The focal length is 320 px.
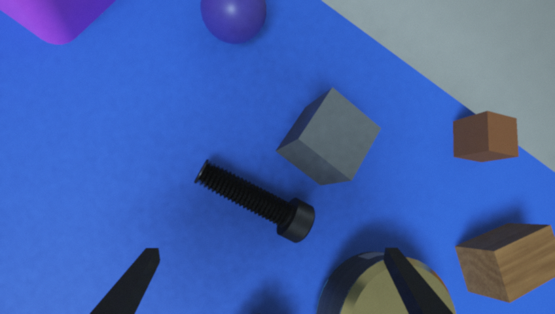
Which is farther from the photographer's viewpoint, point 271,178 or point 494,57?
point 494,57

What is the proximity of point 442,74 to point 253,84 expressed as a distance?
1.119m

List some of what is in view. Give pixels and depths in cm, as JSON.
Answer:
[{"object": "bolt", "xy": [260, 201], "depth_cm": 18.3}, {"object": "ball", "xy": [233, 19], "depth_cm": 17.9}, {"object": "block", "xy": [329, 139], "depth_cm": 18.0}]

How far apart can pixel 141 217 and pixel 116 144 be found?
0.043m

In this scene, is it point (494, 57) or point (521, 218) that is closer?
point (521, 218)

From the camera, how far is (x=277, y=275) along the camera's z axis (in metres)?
0.198

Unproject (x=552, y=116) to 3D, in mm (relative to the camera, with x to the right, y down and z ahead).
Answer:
(1116, -163, 1293)

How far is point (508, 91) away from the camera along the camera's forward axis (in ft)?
4.027

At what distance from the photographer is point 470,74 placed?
3.850 ft

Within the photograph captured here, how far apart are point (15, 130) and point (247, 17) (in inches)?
5.37

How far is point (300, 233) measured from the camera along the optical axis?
0.601ft

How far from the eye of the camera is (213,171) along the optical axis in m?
0.177

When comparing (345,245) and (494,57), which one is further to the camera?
(494,57)

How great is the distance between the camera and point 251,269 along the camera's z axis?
0.193 m

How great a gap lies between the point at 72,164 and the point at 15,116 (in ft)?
0.122

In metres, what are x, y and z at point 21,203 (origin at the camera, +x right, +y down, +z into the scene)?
(-0.129, 0.023, 0.161)

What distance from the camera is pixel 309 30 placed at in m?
0.234

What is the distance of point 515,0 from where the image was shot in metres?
1.331
